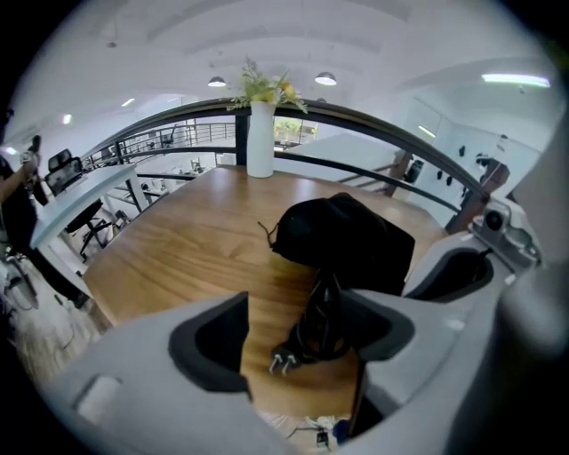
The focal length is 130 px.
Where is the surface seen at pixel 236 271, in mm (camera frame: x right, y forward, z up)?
(-75, 180, -65)

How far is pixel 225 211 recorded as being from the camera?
0.284m

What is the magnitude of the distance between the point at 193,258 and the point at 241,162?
1.734 feet

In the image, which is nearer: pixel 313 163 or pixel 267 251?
pixel 267 251

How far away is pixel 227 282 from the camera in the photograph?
0.542ft

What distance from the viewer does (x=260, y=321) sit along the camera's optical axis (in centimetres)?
13.5

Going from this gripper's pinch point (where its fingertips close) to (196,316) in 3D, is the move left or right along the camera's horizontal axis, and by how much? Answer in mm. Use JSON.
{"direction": "left", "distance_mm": 45}

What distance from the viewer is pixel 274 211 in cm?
30.6

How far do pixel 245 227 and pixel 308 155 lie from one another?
17.98 inches

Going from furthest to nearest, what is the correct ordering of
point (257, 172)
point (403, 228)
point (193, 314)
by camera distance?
point (257, 172) > point (403, 228) > point (193, 314)

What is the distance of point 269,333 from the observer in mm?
125

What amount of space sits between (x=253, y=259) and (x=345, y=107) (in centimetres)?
61.3

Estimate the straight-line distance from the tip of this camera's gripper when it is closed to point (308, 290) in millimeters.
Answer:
73

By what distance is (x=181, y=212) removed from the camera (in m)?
0.260

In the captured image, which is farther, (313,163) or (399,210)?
(313,163)

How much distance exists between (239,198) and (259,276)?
0.226 metres

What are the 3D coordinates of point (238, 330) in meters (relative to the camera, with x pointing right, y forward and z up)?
(-0.029, 0.063, -0.060)

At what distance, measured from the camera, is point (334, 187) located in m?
0.465

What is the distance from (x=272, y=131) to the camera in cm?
37.5

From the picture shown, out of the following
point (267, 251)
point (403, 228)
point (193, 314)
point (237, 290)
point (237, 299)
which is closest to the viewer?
point (193, 314)

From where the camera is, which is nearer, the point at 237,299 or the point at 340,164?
the point at 237,299

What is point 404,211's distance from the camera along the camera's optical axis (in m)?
0.416

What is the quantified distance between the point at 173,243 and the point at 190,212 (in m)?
0.095

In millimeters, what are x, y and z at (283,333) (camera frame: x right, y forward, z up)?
(-7, 127, -120)

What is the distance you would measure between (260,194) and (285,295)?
0.277 meters

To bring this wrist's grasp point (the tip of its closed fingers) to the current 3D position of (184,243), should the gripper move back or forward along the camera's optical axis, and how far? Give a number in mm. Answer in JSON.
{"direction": "forward", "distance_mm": 90}

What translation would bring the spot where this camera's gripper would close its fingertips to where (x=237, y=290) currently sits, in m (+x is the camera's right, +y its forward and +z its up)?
(-0.075, 0.050, -0.030)
